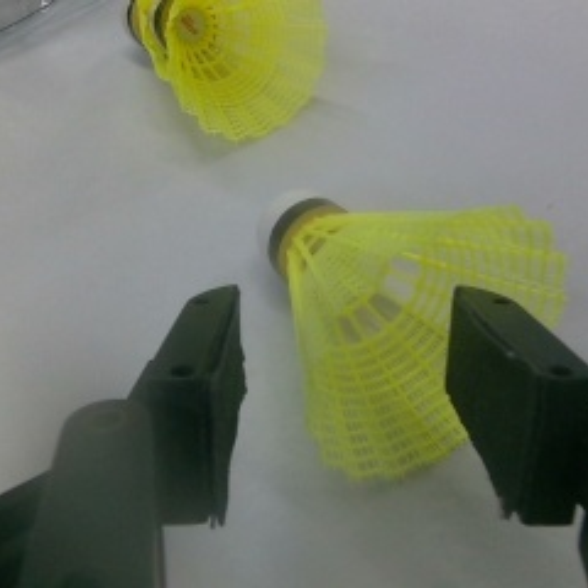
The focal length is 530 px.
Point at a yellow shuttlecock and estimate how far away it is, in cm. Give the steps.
Location: (236, 50)
Endpoints: (155, 71), (322, 71)
Size in the image = 322 − 155 = 167 px
Physical size ≈ 6.5 cm
Distance from the camera = focal length × physical size / size in the image = 530 × 6.5 / 167 = 20.6 cm
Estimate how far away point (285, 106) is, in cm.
21.5
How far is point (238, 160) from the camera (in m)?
0.203
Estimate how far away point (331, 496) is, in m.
0.125
